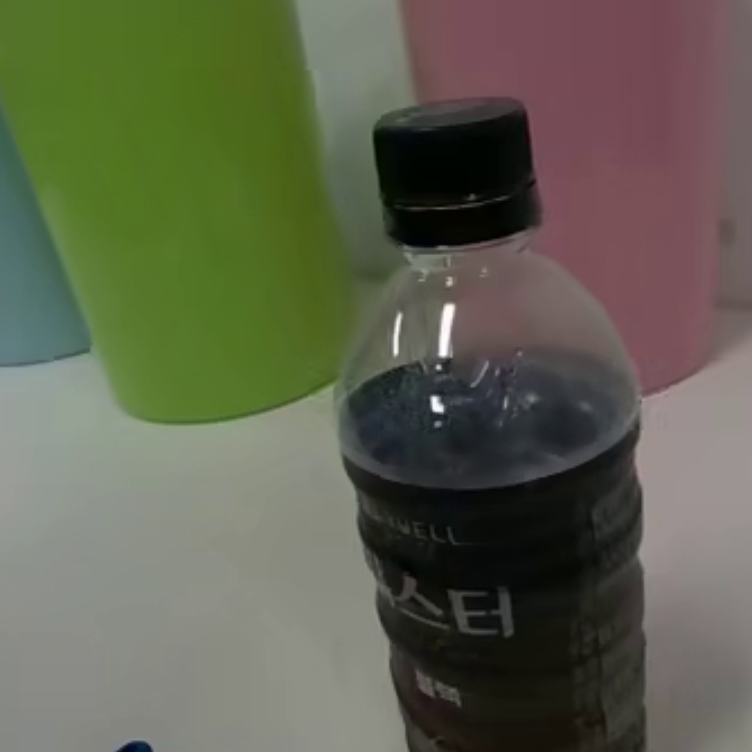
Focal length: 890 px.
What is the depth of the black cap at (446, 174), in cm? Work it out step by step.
True size ~ 2.9 cm
Opposite edges: (379, 184), (532, 162)
Size in the image = sqrt((532 - 379)**2 + (184 - 162)**2) = 155 px
Distance from the camera = focal length * true size / size in the image = 890 * 2.9 / 155 = 16.7 cm
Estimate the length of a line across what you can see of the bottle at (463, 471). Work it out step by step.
True size ~ 6.1 cm
Opposite edges: (351, 474), (634, 467)
Size in the image = sqrt((634 - 351)**2 + (474 - 467)**2) = 283 px
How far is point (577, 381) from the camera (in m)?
0.18
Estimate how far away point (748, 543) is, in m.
0.34
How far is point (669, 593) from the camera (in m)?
0.32
